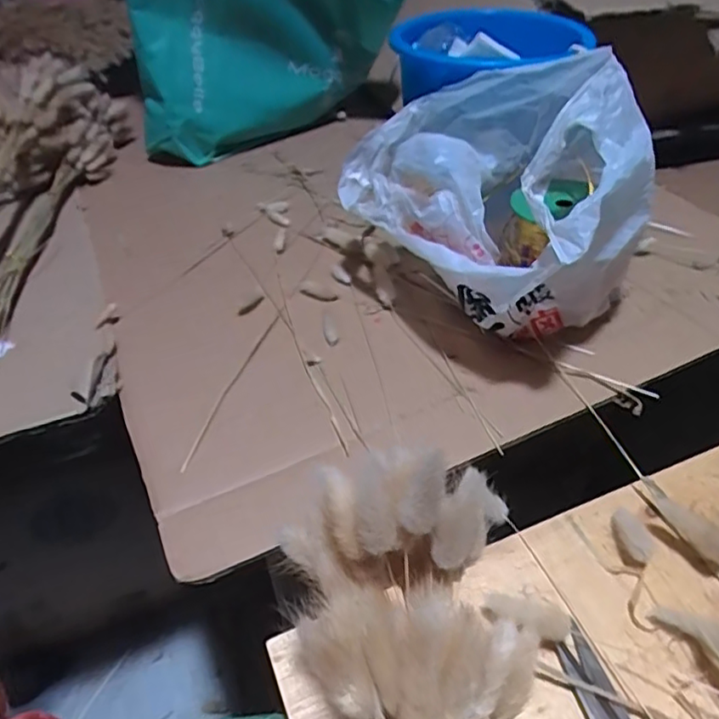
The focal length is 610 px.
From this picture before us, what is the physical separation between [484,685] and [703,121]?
1135 mm

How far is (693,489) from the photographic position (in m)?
0.467

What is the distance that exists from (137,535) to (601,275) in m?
0.665

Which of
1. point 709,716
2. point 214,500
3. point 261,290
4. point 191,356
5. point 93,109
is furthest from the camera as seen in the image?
point 93,109

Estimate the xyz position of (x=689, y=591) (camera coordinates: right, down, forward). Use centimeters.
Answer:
(22.2, 15.6, 40.9)

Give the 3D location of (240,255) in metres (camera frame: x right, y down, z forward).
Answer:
(-0.134, -0.118, 0.687)

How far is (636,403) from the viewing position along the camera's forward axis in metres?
0.507

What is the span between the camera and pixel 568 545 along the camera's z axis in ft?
1.443

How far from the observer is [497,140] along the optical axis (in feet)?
1.952

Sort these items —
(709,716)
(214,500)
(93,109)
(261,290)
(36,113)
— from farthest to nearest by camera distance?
(93,109) > (36,113) > (261,290) > (214,500) > (709,716)

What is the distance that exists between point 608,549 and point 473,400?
0.497ft

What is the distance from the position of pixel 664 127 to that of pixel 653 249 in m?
0.495

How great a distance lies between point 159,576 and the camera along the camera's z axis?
0.907 metres

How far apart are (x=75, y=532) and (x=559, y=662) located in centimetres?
62.0

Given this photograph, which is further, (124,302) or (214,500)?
(124,302)

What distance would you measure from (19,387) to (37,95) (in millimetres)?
462

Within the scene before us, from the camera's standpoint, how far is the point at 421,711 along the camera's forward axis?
0.676 ft

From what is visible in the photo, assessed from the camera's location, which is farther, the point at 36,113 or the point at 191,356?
the point at 36,113

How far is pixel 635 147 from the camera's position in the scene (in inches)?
18.49

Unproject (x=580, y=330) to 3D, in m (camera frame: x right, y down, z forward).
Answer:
(0.207, -0.027, 0.568)

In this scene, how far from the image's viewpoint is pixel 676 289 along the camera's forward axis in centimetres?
62.1

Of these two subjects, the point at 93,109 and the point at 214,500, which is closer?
the point at 214,500

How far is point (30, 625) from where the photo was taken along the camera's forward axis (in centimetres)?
86.5
